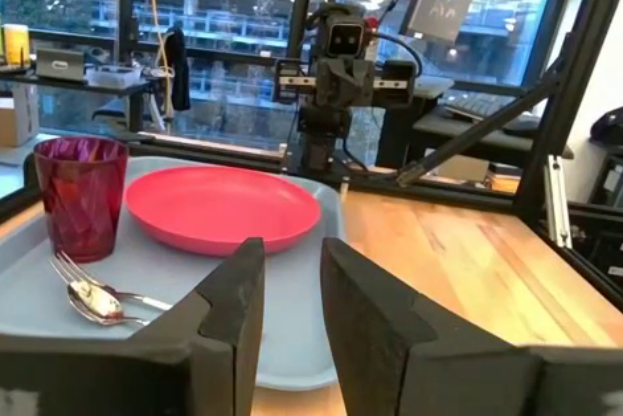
**Question:** Toward the fork seen at (124, 296): must the tray seen at (1, 294) shift left or right in the frame?
(a) left
(b) right
**Answer:** (b)

**Question:** right or left: to end up in the horizontal centre of the frame, which way does the dark red cup seen at (81, 163) move?
(a) left
(b) right
**Answer:** (b)

**Question:** For the tray seen at (1, 294) to reach the dark red cup seen at (81, 163), which vertical direction in the image does it need to move?
(a) down
(b) up
**Answer:** (b)

